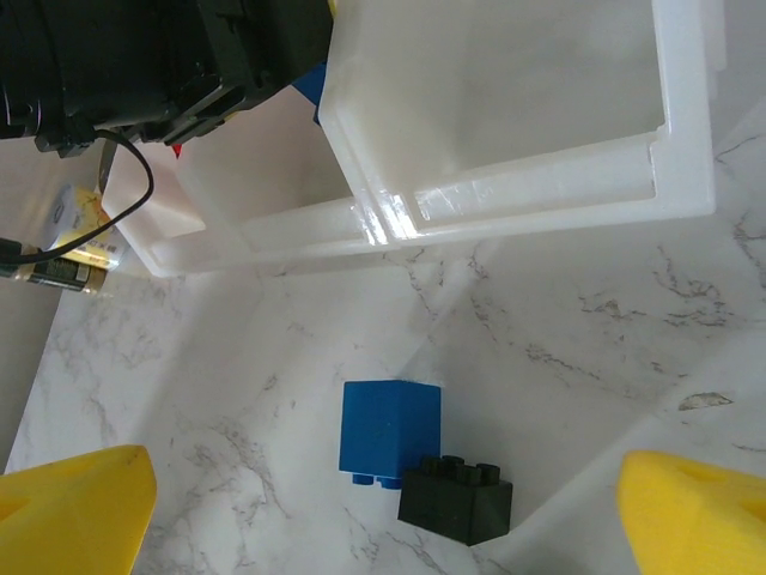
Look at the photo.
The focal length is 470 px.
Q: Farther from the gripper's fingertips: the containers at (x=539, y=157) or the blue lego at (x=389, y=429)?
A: The containers
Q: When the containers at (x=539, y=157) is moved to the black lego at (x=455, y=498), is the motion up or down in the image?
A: Down
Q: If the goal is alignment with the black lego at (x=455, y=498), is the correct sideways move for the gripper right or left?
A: Right
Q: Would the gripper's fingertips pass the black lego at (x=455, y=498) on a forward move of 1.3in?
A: No
